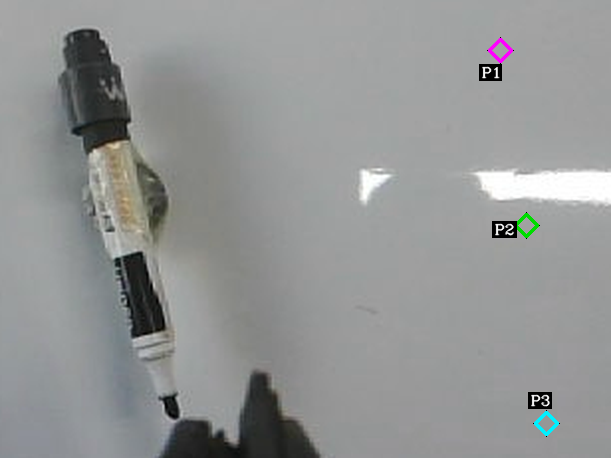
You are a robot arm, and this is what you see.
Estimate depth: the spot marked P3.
35.5 centimetres.
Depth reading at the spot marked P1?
It's roughly 36.2 centimetres from the lens.
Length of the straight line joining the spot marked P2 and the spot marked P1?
Approximately 6.4 centimetres.
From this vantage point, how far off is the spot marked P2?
Roughly 35.9 centimetres.
